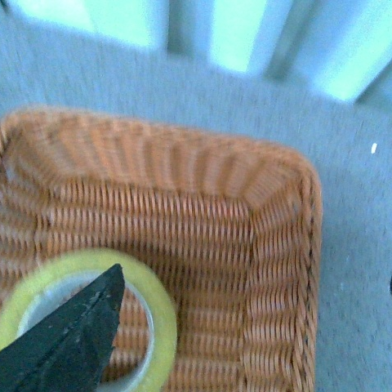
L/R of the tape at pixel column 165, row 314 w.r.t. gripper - Left
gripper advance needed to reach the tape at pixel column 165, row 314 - 7.0 centimeters
